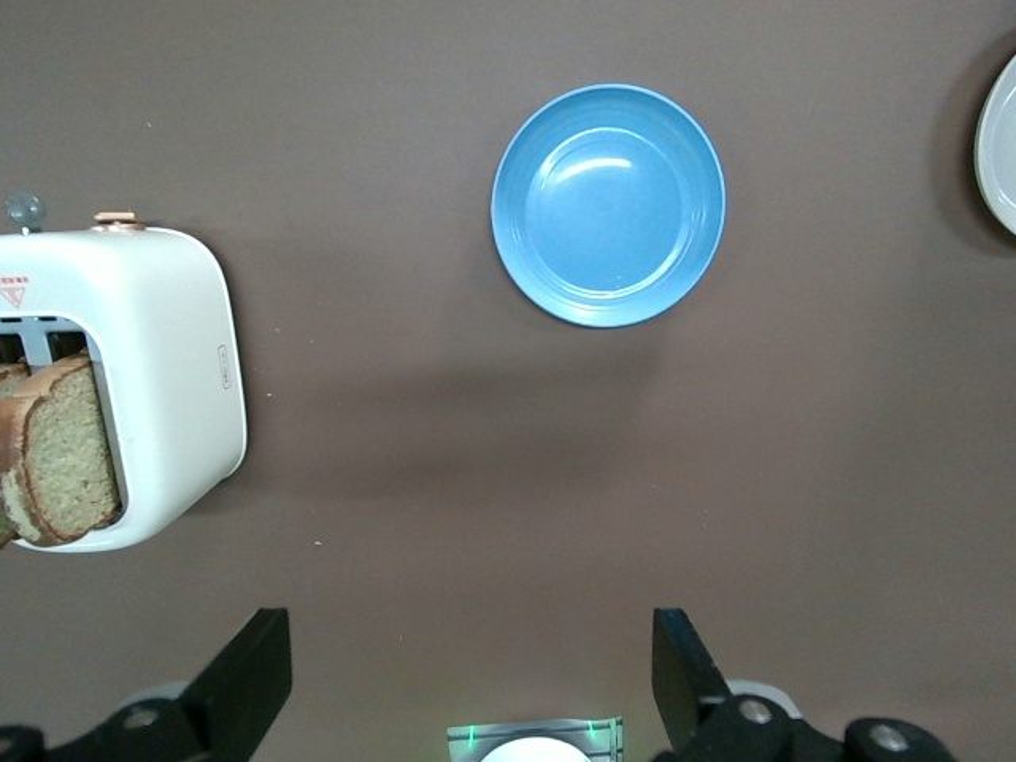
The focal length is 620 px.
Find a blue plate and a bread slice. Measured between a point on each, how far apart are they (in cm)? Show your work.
Blue plate: pixel (608, 205), depth ≈ 53.7 cm
Bread slice: pixel (57, 480), depth ≈ 37.3 cm
Gap in the image plane ≈ 42.1 cm
Depth gap = 53.7 - 37.3 = 16.4 cm
Distance = sqrt(gap in the image plane^2 + depth gap^2) = sqrt(42.1^2 + 16.4^2) = 45.2 cm
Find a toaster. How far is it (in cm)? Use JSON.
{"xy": [132, 294], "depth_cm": 40.9}
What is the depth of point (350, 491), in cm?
60.4
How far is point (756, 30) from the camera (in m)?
0.509
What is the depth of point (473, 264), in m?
0.552
